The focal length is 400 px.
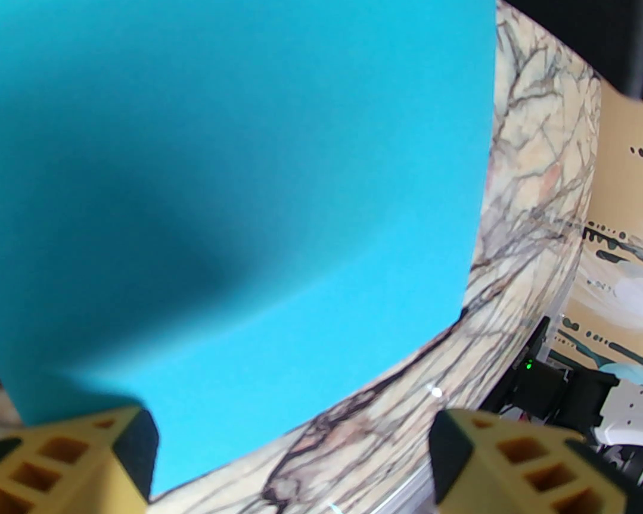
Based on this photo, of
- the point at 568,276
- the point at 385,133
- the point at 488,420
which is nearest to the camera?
the point at 488,420

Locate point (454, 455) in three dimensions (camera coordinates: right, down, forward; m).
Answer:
(0.032, 0.048, 0.082)

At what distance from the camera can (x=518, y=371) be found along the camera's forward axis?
1.311ft

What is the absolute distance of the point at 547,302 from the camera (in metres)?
0.436

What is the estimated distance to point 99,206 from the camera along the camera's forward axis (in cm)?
6.5

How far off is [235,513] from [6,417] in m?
0.108

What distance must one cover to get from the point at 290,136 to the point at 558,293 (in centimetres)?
53.5

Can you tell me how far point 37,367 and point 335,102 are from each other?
0.310ft

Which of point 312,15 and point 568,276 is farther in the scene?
point 568,276

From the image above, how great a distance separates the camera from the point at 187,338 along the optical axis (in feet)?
0.294

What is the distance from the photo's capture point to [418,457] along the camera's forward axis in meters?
0.275

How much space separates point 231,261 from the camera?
91mm

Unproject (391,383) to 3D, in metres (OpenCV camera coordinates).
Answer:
(0.033, 0.059, 0.178)

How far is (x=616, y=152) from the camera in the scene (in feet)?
1.543

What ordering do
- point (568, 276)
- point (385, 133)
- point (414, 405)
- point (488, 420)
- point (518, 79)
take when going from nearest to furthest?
point (488, 420) → point (385, 133) → point (518, 79) → point (414, 405) → point (568, 276)

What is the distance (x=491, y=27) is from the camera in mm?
140

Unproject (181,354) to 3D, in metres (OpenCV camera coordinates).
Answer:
(-0.033, 0.024, 0.090)

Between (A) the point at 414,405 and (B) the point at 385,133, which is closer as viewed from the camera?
(B) the point at 385,133

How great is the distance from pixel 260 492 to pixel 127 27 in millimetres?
164

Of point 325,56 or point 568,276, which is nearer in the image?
point 325,56

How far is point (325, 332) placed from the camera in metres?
0.125

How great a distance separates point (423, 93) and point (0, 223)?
0.404 feet
